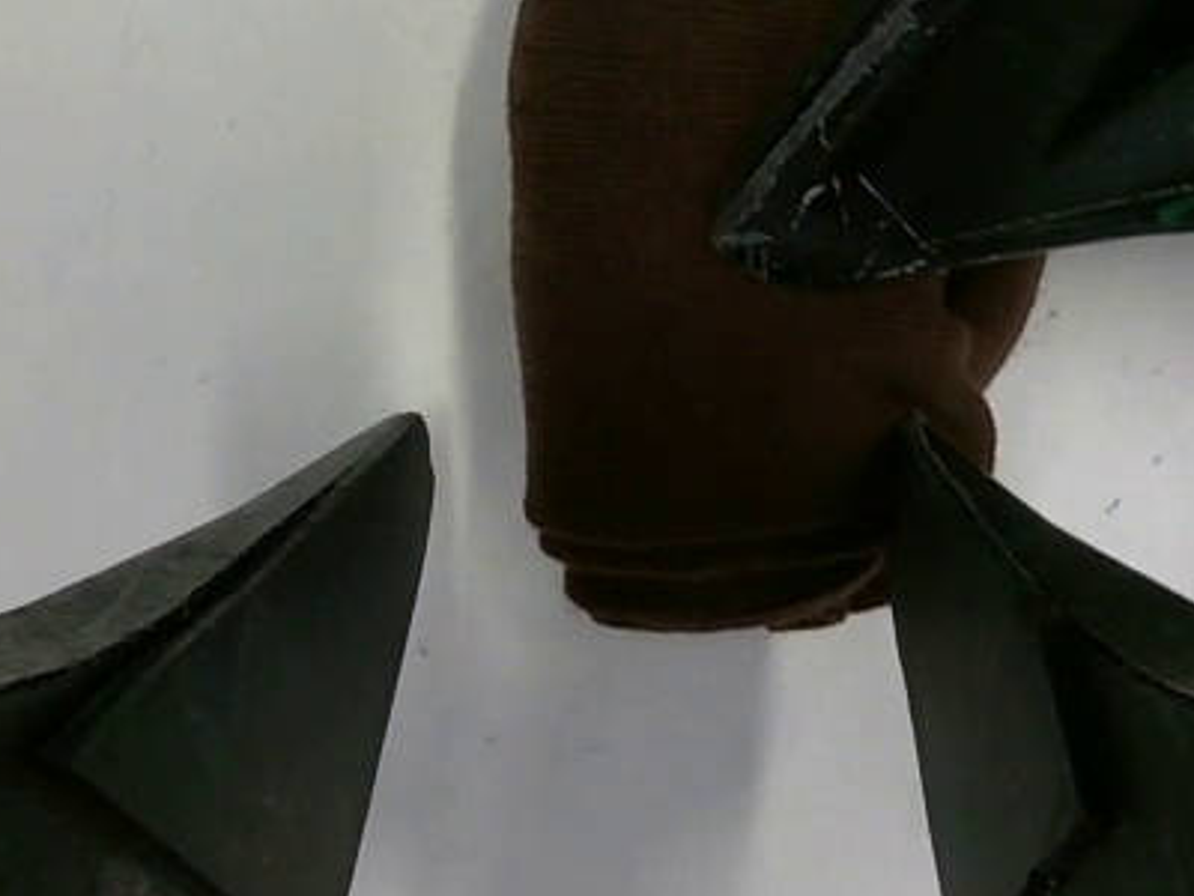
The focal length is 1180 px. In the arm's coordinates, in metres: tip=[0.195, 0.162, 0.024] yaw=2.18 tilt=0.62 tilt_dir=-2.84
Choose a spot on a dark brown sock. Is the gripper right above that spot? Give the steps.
Dark brown sock: at (699, 398)
Spot straight below the gripper: (651, 447)
Offset right in the image ≈ 0.003 m
Offset up in the image ≈ 0.011 m
Image right, in the arm's axes = (cos(yaw), sin(yaw)) = (cos(2.18), sin(2.18)) = (-0.572, 0.820)
Image up, in the arm's axes = (-sin(yaw), cos(yaw)) = (-0.820, -0.572)
Move = offset right * image right + offset up * image up = 0.003 * (-0.572, 0.820) + 0.011 * (-0.820, -0.572) = (-0.011, -0.004) m
Goal = tip + move = (0.195, 0.162) + (-0.011, -0.004) = (0.184, 0.158) m
Length of the move = sqrt((-0.011)^2 + (-0.004)^2) = 0.012 m
Lined up (within 0.02 m)? 0.012 < 0.02, so yes
